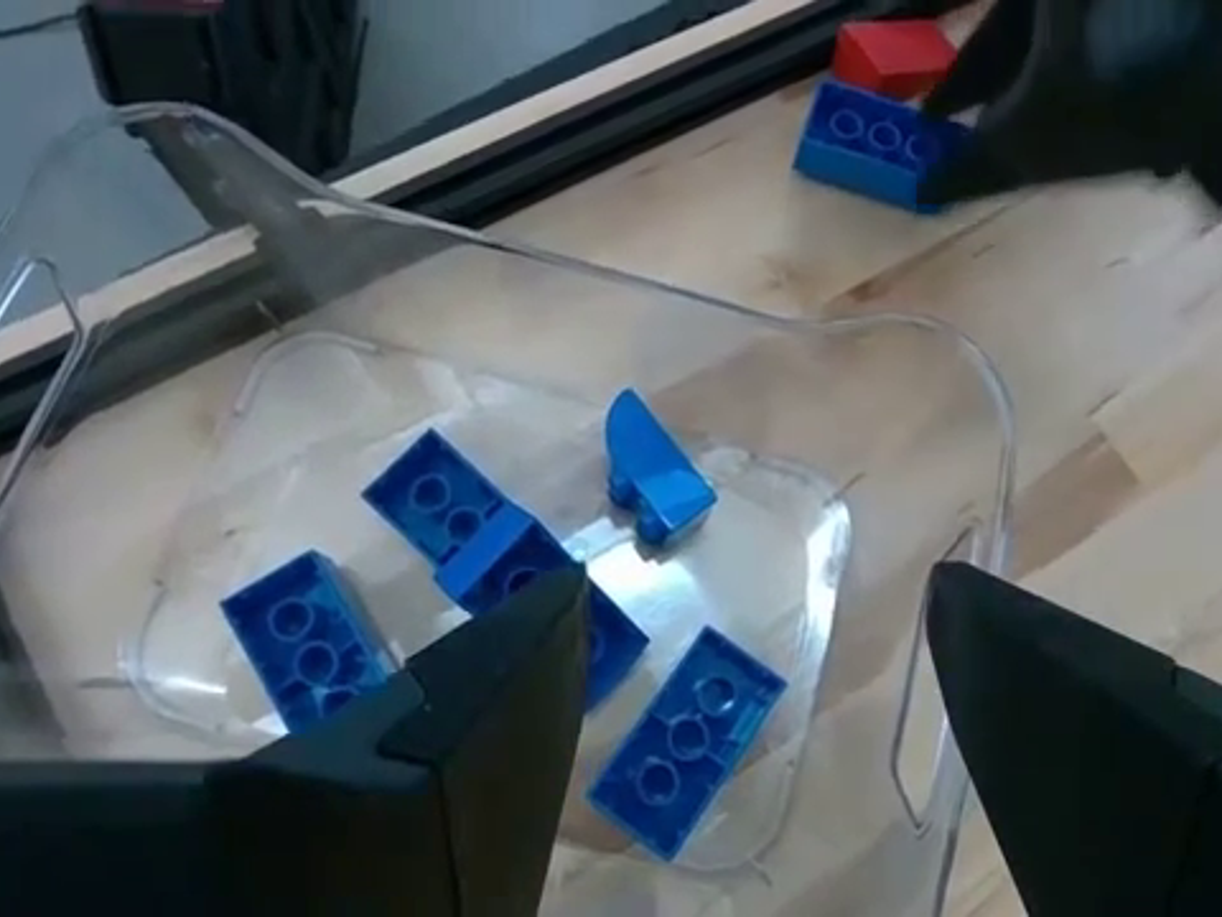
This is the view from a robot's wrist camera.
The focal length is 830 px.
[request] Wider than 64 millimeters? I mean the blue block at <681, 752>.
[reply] No
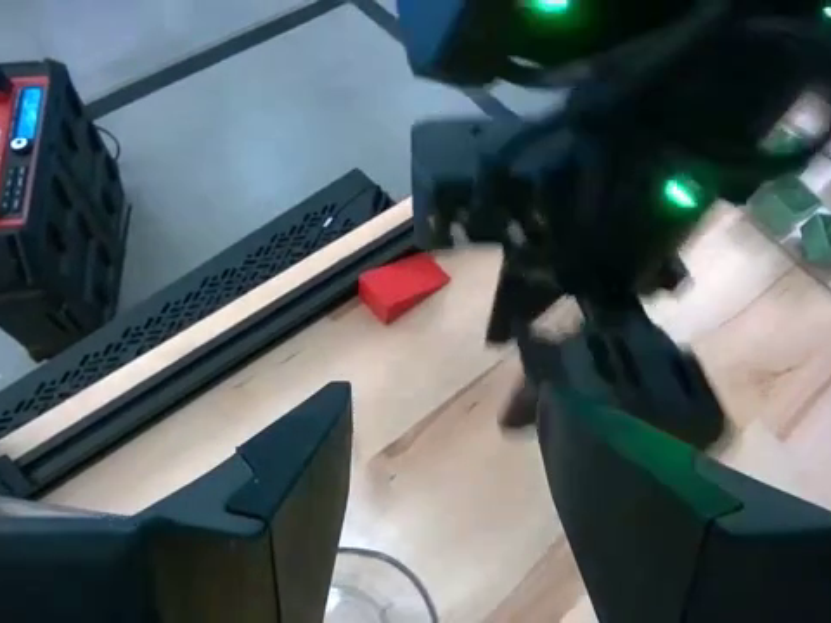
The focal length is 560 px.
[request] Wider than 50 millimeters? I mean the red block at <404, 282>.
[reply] No
